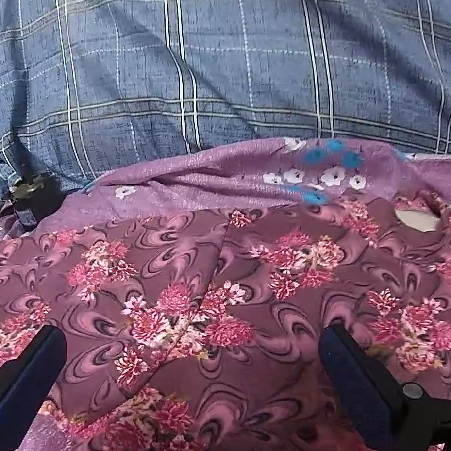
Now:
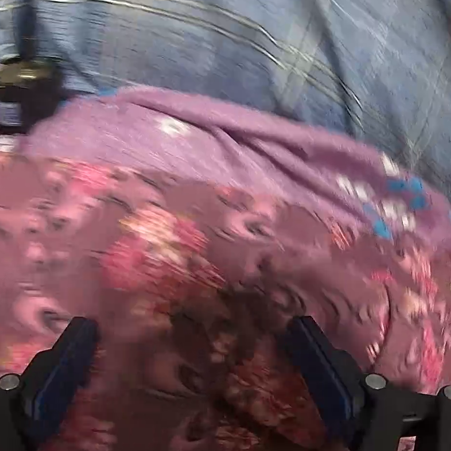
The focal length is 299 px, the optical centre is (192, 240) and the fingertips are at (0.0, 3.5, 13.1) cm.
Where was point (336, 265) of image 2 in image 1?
[226, 238]
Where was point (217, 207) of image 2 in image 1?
[140, 231]
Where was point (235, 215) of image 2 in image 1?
[153, 233]
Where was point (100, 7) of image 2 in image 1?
[59, 129]
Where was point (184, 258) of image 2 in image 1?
[108, 262]
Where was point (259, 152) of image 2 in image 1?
[185, 185]
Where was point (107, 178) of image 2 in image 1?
[73, 235]
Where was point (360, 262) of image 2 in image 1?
[262, 232]
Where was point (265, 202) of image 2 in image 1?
[175, 217]
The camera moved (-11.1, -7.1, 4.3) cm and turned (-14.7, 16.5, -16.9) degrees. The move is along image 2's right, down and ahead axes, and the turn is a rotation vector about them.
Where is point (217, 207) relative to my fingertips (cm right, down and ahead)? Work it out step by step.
Same point in image 1: (140, 231)
Lens distortion: small
Without the rotation = (140, 231) rotated by (14.7, -16.5, 16.9) degrees = (58, 116)
Disparity in x = 58 - 217 = -159 px
Pixels from centre = 58 - 192 = -134 px
Depth = (focal length * move right - pixels from centre * move ahead) / disparity = (299 * (-11.1) - (-134) * 4.3) / (-159) = (-3318.9 - (-576.2)) / (-159) = -2742.7 / (-159) = 17.2 cm
Right of the camera = (x - centre x) * depth / focal length = (217 - 192) * 17.2 / 299 = 1.4 cm
Down from the camera = (y - centre y) * depth / focal length = (207 - 240) * 17.2 / 299 = -1.9 cm
Offset = (right, down, depth) - fingertips = (1.4, -1.9, 17.2) - (0.0, 3.5, 13.1) = (1.4, -5.4, 4.1) cm
Between the fingers? no
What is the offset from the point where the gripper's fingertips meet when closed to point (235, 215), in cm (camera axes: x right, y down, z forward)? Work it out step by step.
Same point in image 1: (153, 233)
Lens distortion: small
Without the rotation = (153, 233) rotated by (14.7, -16.5, 16.9) degrees = (73, 124)
Disparity in x = 73 - 235 = -162 px
Pixels from centre = 73 - 192 = -119 px
Depth = (focal length * move right - pixels from centre * move ahead) / disparity = (299 * (-11.1) - (-119) * 4.3) / (-162) = (-3318.9 - (-511.7)) / (-162) = -2807.2 / (-162) = 17.3 cm
Right of the camera = (x - centre x) * depth / focal length = (235 - 192) * 17.3 / 299 = 2.5 cm
Down from the camera = (y - centre y) * depth / focal length = (215 - 240) * 17.3 / 299 = -1.4 cm
Offset = (right, down, depth) - fingertips = (2.5, -1.4, 17.3) - (0.0, 3.5, 13.1) = (2.5, -4.9, 4.2) cm
Between the fingers? no
